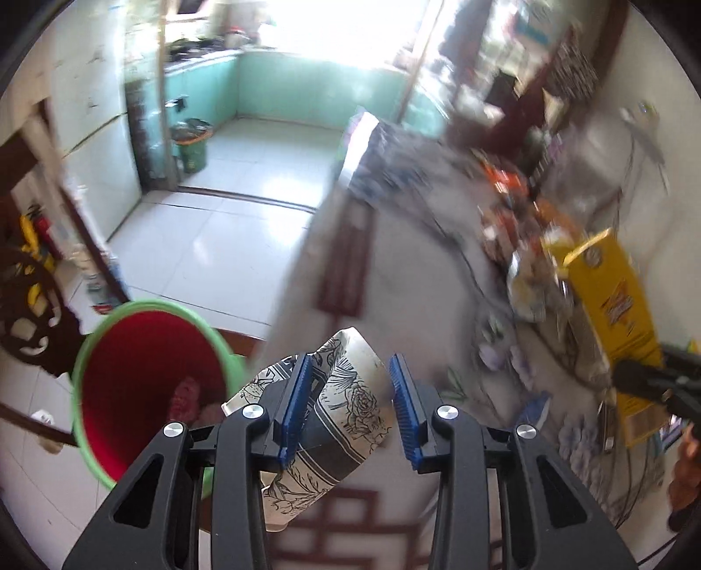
lens-to-pixel (349, 78) distance: 182.6 cm.
pixel (568, 348) depth value: 28.8 cm.
pixel (495, 303) range from camera: 29.7 cm.
closer to camera (pixel (330, 162) vs pixel (525, 390)): Pixel (525, 390).
Euclidean distance pixel (525, 390) to pixel (568, 348): 13.5 cm.
estimated depth of pixel (369, 146): 46.7 cm.
Distance (pixel (349, 78), pixel (330, 162)): 93.8 cm.
